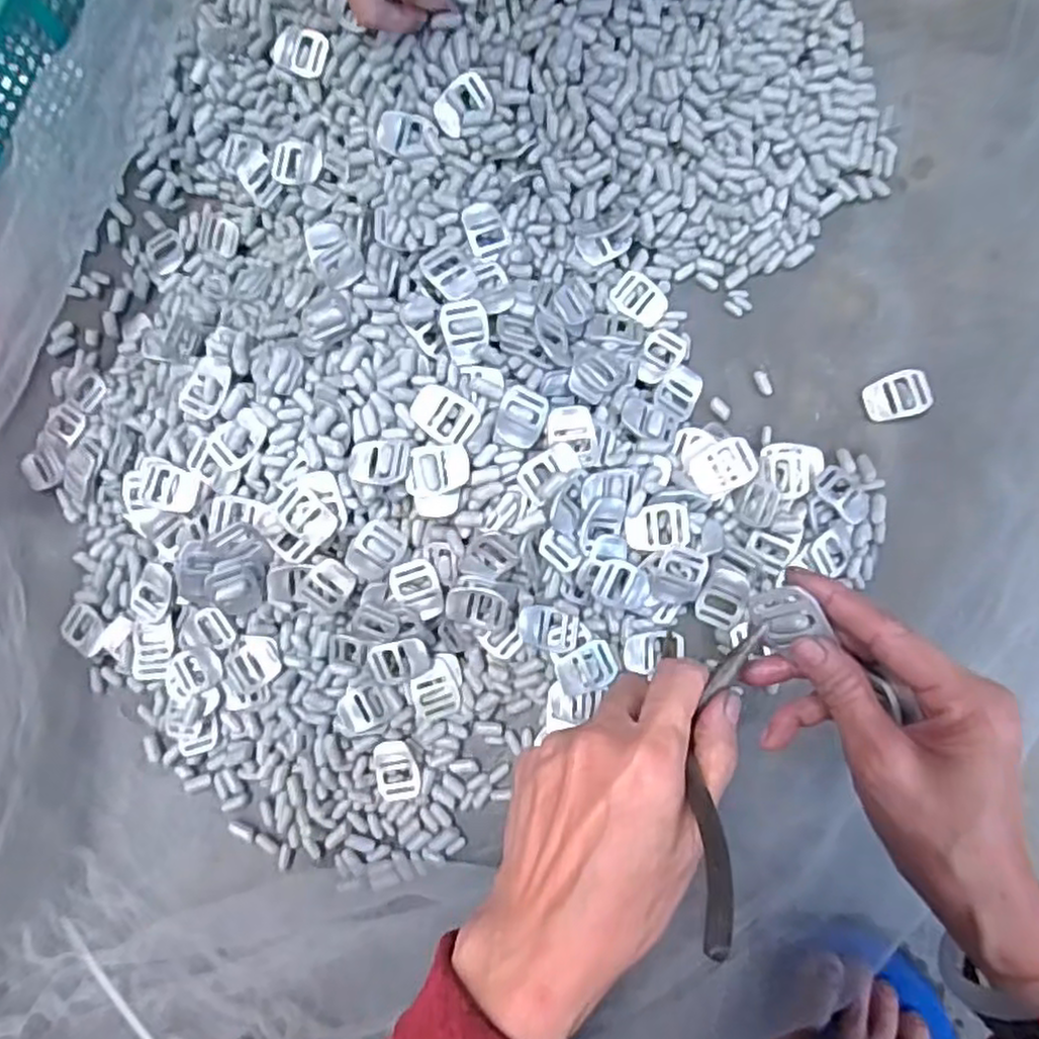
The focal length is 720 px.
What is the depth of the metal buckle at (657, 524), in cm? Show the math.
Endpoints: (624, 527), (690, 527)
Actual size ≈ 4.2 cm
Size in pixels = 690 − 624 = 66 px
Depth = focal length × actual size / size in pixels = 720 × 4.2 / 66 = 45.8 cm
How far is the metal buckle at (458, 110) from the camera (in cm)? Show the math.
Endpoints: (435, 120), (488, 87)
Actual size ≈ 4.1 cm
Size in pixels = √((488 − 435)² + (120 − 87)²) = 62 px
Depth = focal length × actual size / size in pixels = 720 × 4.1 / 62 = 47.6 cm
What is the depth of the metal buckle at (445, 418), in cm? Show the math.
Endpoints: (414, 398), (472, 434)
Actual size ≈ 4.1 cm
Size in pixels = √((472 − 414)² + (434 − 398)²) = 68 px
Depth = focal length × actual size / size in pixels = 720 × 4.1 / 68 = 43.4 cm
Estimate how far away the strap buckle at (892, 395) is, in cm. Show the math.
Endpoints: (863, 406), (930, 387)
Actual size ≈ 4.6 cm
Size in pixels = √((930 − 863)² + (406 − 387)²) = 70 px
Depth = focal length × actual size / size in pixels = 720 × 4.6 / 70 = 47.3 cm
